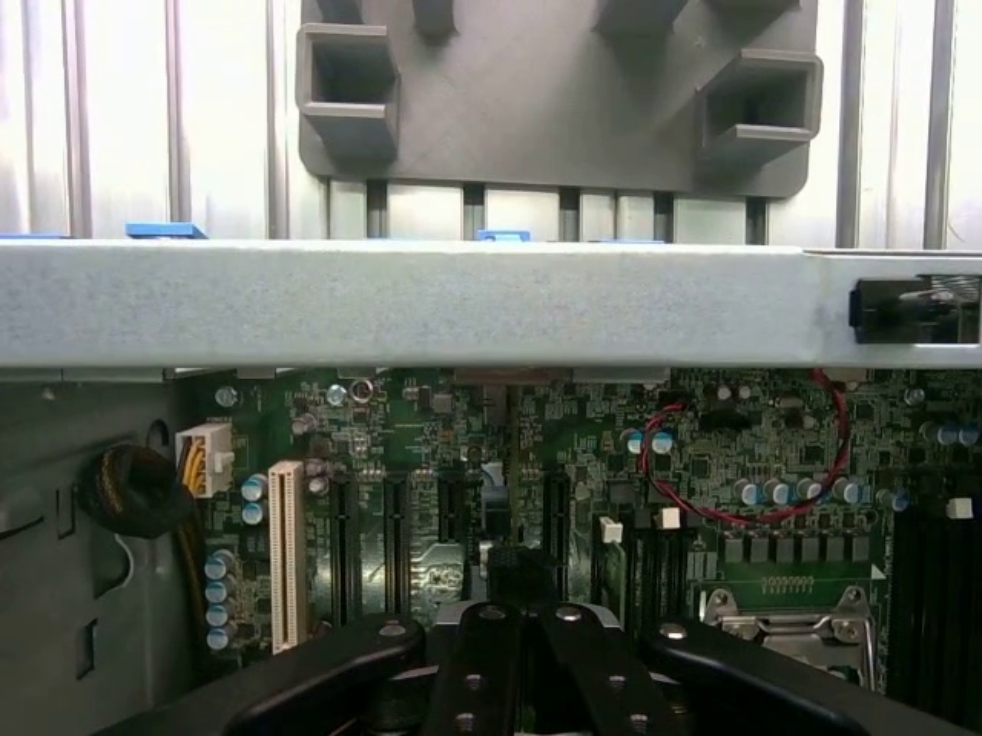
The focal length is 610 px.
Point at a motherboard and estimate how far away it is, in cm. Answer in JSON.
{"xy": [434, 471], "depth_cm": 23.4}
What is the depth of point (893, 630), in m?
0.245
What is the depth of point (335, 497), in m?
0.230
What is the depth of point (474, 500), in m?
0.234
